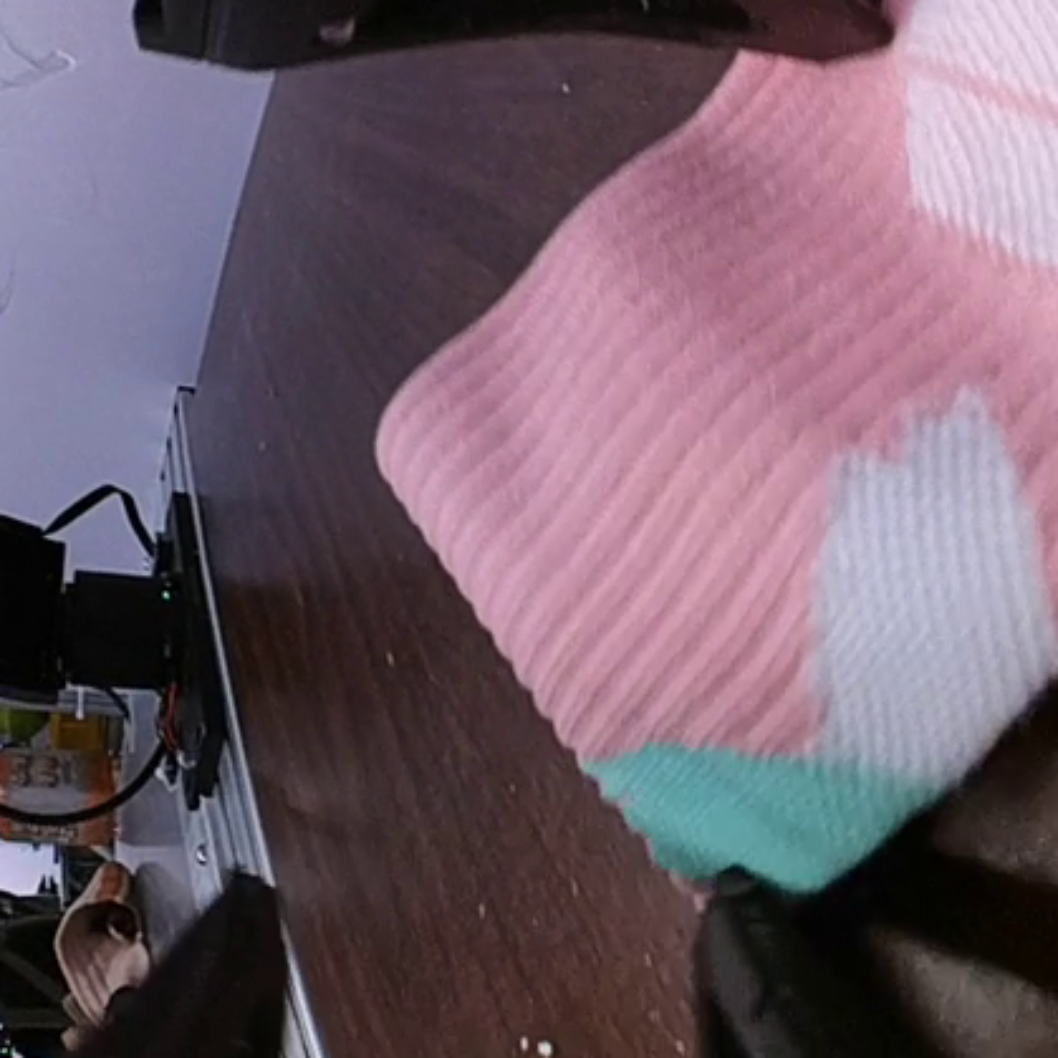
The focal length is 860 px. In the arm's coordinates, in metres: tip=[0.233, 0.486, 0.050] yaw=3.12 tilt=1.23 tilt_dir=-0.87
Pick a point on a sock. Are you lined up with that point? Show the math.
Sock: at (857, 395)
Going straight down, the gripper lands at: (695, 889)
Offset right in the image: about 0.047 m
Offset up in the image: about 0.052 m
Image right, in the arm's axes = (cos(yaw), sin(yaw)) = (cos(3.12), sin(3.12)) = (-1.000, 0.022)
Image up, in the arm's axes = (-sin(yaw), cos(yaw)) = (-0.022, -1.000)
Move = offset right * image right + offset up * image up = 0.047 * (-1.000, 0.022) + 0.052 * (-0.022, -1.000) = (-0.048, -0.051) m
Target = tip + move = (0.233, 0.486) + (-0.048, -0.051) = (0.185, 0.435) m
Length of the move = sqrt((-0.048)^2 + (-0.051)^2) = 0.070 m
Lined up (within 0.02 m)? 0.070 >= 0.02, so no
